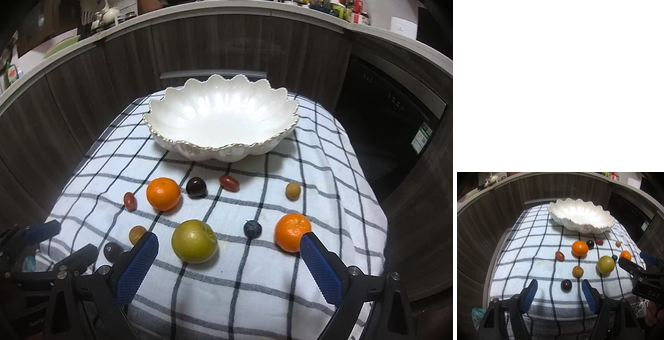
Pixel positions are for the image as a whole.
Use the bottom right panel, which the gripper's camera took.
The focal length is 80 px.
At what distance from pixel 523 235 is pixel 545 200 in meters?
0.691

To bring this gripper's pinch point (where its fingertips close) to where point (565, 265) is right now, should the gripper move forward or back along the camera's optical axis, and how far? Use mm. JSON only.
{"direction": "forward", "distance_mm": 70}

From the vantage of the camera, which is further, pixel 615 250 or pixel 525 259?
pixel 615 250

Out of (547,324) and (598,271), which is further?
(598,271)

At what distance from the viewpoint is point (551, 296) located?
0.158m

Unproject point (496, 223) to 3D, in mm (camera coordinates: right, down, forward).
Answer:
(-773, -451, 673)

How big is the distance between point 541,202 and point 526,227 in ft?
2.132

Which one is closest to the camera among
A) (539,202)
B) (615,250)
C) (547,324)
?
(547,324)

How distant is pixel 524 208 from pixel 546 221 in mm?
699

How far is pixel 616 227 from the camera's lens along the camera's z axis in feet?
1.019

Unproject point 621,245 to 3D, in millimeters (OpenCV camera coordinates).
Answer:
(251, -59, 245)

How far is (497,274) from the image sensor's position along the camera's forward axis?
0.175 metres

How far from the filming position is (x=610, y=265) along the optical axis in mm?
156

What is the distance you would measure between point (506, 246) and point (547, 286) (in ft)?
0.657

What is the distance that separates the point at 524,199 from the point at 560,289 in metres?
0.949

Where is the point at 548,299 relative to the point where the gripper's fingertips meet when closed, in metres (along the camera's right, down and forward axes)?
(-0.023, 0.050, 0.025)

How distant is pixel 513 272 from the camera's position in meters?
0.185

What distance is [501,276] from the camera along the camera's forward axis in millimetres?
175

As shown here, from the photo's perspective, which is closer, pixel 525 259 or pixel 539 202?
pixel 525 259

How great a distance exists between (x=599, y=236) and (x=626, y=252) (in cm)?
11.8

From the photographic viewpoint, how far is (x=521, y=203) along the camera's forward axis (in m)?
0.654

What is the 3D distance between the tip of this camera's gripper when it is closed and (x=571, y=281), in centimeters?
4.1

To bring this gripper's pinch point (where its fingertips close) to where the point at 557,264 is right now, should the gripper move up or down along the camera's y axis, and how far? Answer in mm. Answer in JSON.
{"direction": "up", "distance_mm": 24}

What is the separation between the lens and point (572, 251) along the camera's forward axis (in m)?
0.225

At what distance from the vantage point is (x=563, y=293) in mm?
162

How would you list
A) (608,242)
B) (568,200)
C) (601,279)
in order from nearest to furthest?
(601,279) → (608,242) → (568,200)

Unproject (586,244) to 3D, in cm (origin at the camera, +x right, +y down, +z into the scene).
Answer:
(8.2, -4.8, 22.4)
